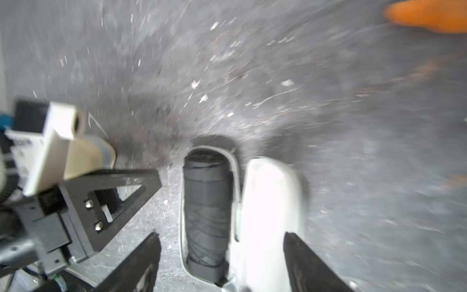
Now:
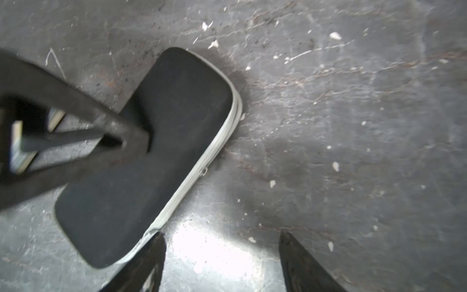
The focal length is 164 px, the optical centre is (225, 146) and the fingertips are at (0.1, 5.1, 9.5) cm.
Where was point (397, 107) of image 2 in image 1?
[332, 132]
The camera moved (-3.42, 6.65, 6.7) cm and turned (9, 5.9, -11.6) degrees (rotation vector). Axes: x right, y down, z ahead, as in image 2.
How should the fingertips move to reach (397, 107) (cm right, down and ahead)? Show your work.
Match in image 1: (332, 132)
Lens distortion: small
Without the rotation = (332, 132) rotated by (-9, -5.9, 11.6) degrees = (308, 177)
Shift in x = 308 - 397 = -89 px
Pixels from centre = 308 - 225 = 83 px
Depth = (focal length * move right - pixels from centre * move ahead) / shift = (164 * (-3.42) - 83 * 6.7) / (-89) = (-560.88 - 556.1) / (-89) = -1116.98 / (-89) = 12.6 cm
Right of the camera ≈ 13.3 cm
Down from the camera ≈ -2.8 cm
Offset = (right, down, depth) - fingertips = (13.3, -2.8, 12.6) - (0.1, 5.1, 9.5) = (13.2, -7.9, 3.1) cm
Would closing now pinch that exact spot? no
